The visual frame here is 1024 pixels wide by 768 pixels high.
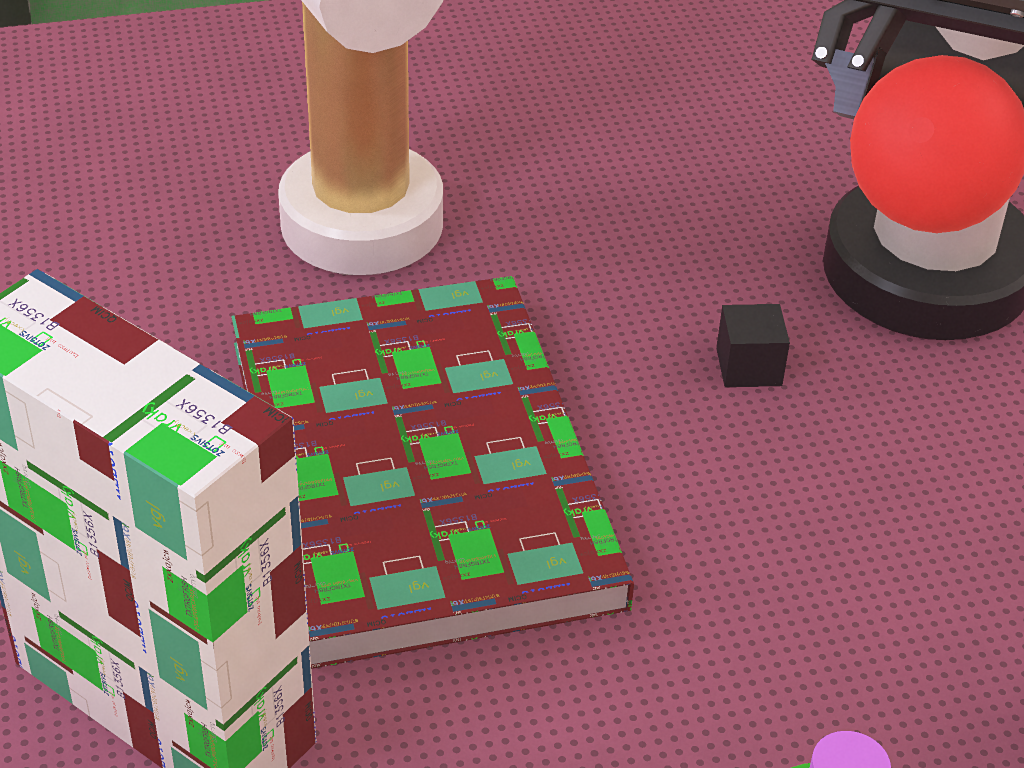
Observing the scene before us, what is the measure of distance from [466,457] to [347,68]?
0.786 ft

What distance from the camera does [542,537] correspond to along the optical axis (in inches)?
38.41

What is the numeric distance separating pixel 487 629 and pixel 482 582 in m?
0.024

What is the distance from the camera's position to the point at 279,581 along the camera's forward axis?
2.638ft

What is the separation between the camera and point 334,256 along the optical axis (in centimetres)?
114.7

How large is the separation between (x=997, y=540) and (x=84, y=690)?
48.5 cm

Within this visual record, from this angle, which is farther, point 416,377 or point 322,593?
point 416,377

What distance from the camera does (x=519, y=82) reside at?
131.8 centimetres

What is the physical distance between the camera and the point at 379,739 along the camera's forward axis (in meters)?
0.907

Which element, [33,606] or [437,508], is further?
[437,508]

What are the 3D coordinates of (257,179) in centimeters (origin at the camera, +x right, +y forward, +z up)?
(-16.7, 122.8, 13.4)

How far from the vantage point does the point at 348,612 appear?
3.069ft

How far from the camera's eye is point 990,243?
1.124 meters

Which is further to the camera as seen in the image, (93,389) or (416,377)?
(416,377)

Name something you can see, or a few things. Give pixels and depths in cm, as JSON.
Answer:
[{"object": "block", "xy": [752, 345], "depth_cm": 107.4}]

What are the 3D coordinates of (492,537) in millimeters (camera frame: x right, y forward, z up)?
(-10, 975, -80)

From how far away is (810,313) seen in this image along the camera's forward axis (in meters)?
1.146

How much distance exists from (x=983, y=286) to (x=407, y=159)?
0.356 meters
